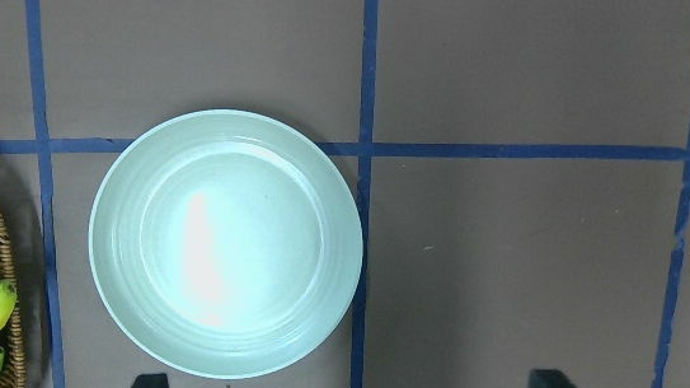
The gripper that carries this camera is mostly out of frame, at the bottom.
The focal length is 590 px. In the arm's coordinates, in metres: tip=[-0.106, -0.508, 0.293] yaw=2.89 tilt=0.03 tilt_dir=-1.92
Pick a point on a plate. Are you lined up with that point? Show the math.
Plate: at (225, 234)
Going straight down, the gripper lands at: (328, 228)
Offset right in the picture ≈ -0.076 m
Offset up in the picture ≈ -0.004 m
Picture right, in the arm's axes = (cos(yaw), sin(yaw)) = (cos(2.89), sin(2.89)) = (-0.969, 0.249)
Picture up, in the arm's axes = (-sin(yaw), cos(yaw)) = (-0.249, -0.969)
Move = offset right · picture right + offset up · picture up = -0.076 · (-0.969, 0.249) + (-0.004) · (-0.249, -0.969) = (0.075, -0.015) m
Target = tip + move = (-0.106, -0.508) + (0.075, -0.015) = (-0.031, -0.523) m
Distance to move = √(0.075² + (-0.015)²) = 0.076 m
Lined up (within 0.02 m)? 0.076 ≥ 0.02, so no
